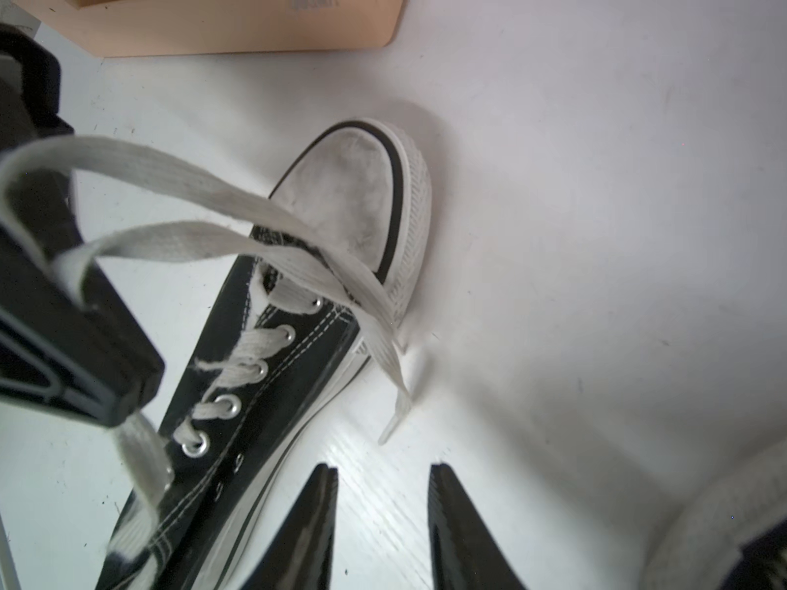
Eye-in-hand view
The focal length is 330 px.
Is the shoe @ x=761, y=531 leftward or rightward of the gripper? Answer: right
